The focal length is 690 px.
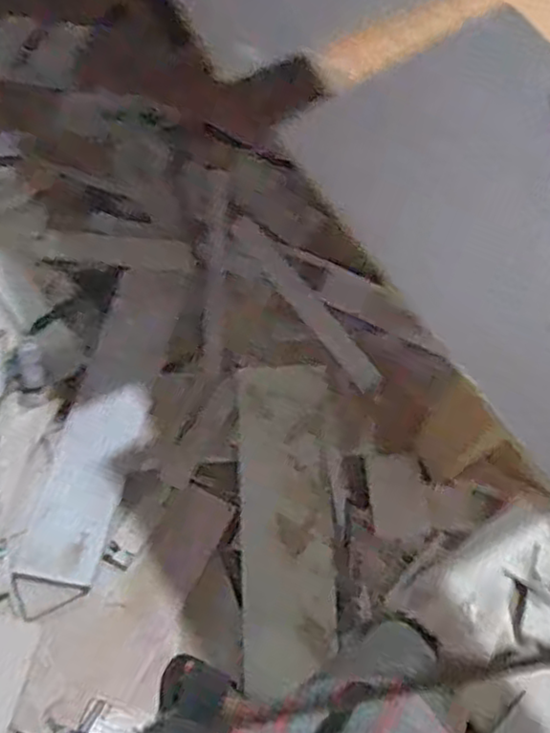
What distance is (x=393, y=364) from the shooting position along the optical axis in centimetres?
143.9

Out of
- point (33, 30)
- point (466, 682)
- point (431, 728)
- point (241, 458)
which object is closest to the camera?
point (431, 728)

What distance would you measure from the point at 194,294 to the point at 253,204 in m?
0.241

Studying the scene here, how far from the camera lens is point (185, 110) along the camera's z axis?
1.552 meters

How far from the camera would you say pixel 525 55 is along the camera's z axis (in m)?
0.804

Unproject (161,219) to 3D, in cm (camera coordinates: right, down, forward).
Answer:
(-25.8, -33.9, 158.7)

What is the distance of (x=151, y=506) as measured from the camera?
4.599ft

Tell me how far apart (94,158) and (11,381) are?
0.545 metres

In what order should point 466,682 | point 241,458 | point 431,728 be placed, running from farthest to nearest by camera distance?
1. point 241,458
2. point 466,682
3. point 431,728

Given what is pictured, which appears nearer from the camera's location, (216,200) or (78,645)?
(78,645)

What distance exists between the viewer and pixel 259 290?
60.34 inches

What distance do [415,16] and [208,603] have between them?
3.560 ft

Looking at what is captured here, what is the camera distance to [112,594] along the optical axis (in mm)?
1351

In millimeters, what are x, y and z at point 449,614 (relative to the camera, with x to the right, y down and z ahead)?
(336, 474, 1335)

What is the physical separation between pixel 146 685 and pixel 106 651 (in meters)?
0.097

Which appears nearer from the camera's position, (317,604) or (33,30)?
(317,604)

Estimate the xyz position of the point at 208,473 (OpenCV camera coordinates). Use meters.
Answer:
(-0.133, 0.215, 1.430)

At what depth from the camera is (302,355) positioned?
1485mm

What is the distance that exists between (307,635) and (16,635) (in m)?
0.525

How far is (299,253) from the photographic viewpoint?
4.972ft

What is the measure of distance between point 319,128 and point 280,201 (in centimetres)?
65.2

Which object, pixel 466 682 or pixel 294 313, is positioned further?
pixel 294 313

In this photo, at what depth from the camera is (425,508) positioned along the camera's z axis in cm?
137.8
